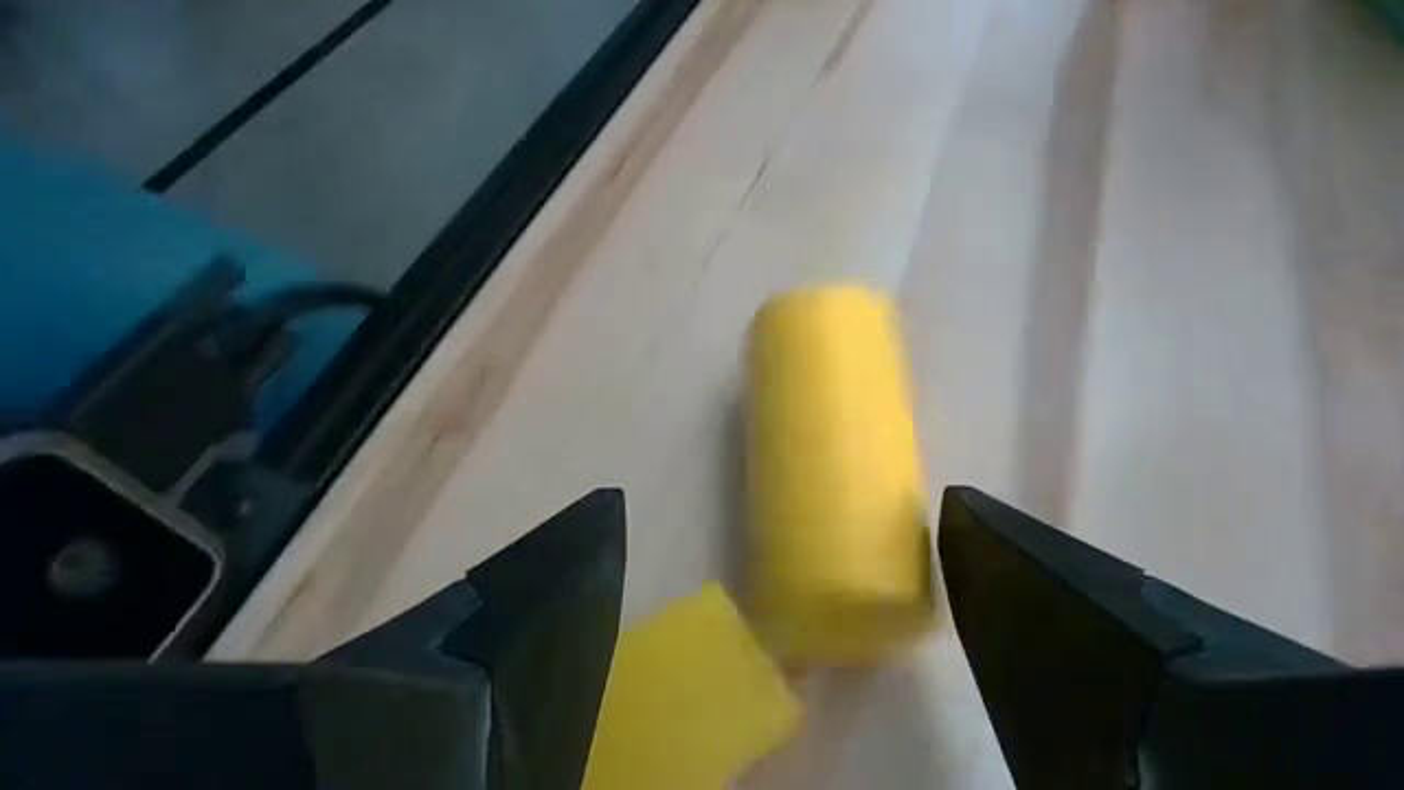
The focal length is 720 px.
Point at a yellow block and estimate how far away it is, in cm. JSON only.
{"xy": [841, 536], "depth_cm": 10.7}
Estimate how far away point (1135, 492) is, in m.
0.137
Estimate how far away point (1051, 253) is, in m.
0.176
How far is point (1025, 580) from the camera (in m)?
0.081
